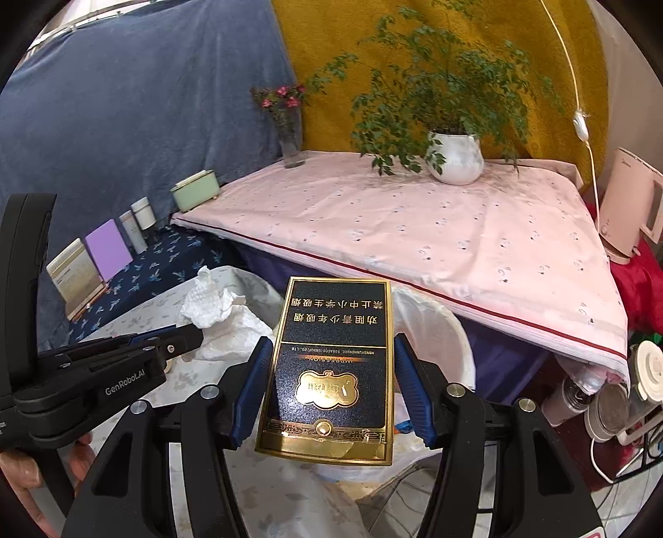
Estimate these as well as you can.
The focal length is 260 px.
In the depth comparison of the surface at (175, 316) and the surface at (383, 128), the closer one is the surface at (175, 316).
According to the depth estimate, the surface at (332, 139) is 108 centimetres from the camera.
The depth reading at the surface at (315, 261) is 44 centimetres.
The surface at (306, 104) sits 97 centimetres from the camera.
